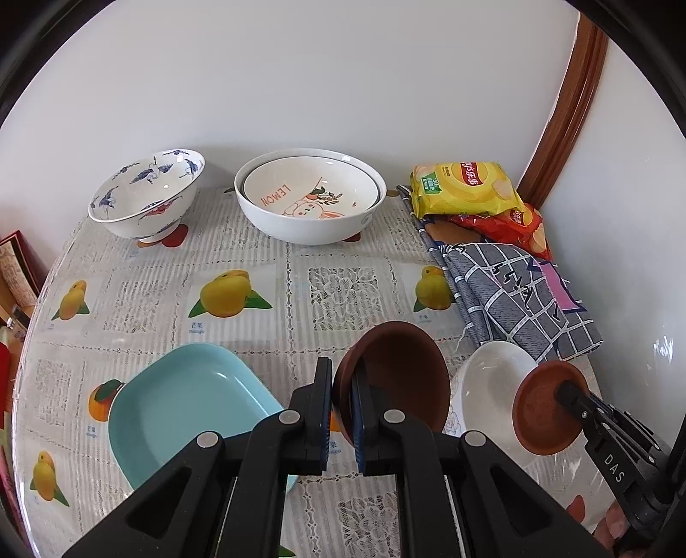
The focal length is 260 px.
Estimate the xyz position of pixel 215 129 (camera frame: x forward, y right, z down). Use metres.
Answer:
(0.318, -0.195, -0.265)

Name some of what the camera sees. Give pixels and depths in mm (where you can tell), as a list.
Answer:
- brown bowl (399, 378): 132 mm
- white bowl (493, 386): 226 mm
- light blue plate (185, 408): 180 mm
- folded grey checked cloth (515, 296)
- blue-patterned bowl (146, 193): 311 mm

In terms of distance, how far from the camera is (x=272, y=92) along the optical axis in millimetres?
295

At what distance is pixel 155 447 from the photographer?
0.154m

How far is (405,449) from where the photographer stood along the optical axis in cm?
6.1

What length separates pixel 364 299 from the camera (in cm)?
29.3

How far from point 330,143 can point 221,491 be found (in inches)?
17.89

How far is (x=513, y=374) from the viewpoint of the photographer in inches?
8.48

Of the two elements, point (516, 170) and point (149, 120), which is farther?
point (516, 170)

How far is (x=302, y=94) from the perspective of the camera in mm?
309

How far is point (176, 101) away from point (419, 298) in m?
0.459

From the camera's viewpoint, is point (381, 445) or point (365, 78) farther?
point (365, 78)

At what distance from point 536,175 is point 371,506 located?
69.0 centimetres

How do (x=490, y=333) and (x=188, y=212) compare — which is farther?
(x=188, y=212)

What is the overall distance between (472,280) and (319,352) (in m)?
0.189

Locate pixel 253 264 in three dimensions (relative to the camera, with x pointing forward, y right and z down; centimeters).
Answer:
(29.7, -10.1, -4.1)

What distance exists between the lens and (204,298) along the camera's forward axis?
255mm

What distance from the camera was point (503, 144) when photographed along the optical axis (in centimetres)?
40.9
